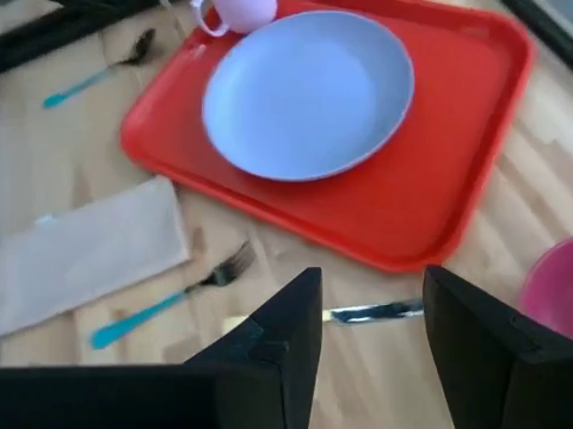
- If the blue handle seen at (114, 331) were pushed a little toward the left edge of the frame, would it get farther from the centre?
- Yes.
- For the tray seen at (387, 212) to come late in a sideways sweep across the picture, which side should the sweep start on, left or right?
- Left.
